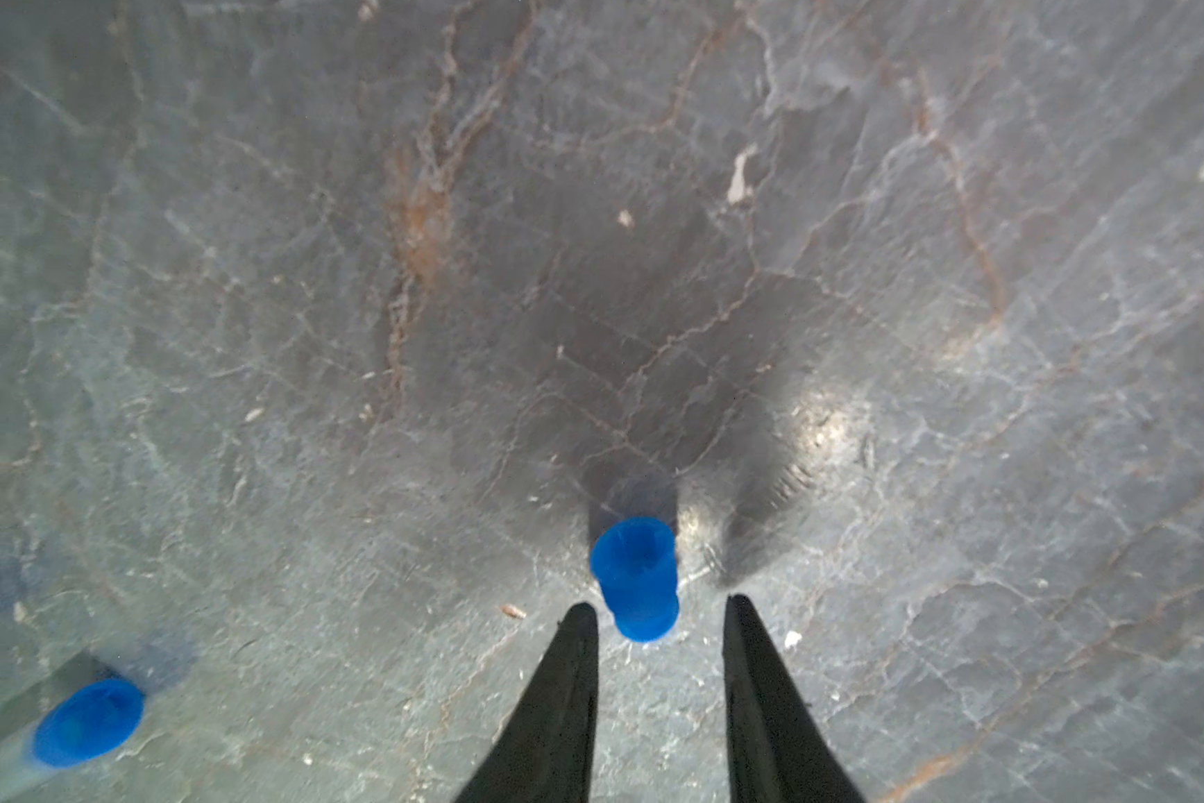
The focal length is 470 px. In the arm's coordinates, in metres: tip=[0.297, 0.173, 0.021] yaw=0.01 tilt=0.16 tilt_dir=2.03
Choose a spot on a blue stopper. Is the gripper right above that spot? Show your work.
Blue stopper: pixel (636, 550)
Going straight down, the gripper lands at: (659, 630)
Offset right in the picture: about -0.005 m
Offset up in the picture: about 0.016 m
Picture right, in the arm's axes = (cos(yaw), sin(yaw)) = (cos(0.01), sin(0.01)) = (1.000, 0.010)
Picture up, in the arm's axes = (-sin(yaw), cos(yaw)) = (-0.010, 1.000)
Move = offset right * picture right + offset up * picture up = -0.005 * (1.000, 0.010) + 0.016 * (-0.010, 1.000) = (-0.005, 0.016) m
Target = tip + move = (0.297, 0.173) + (-0.005, 0.016) = (0.292, 0.189) m
Length of the move = sqrt((-0.005)^2 + 0.016^2) = 0.017 m
Lined up (within 0.02 m)? 0.017 < 0.02, so yes
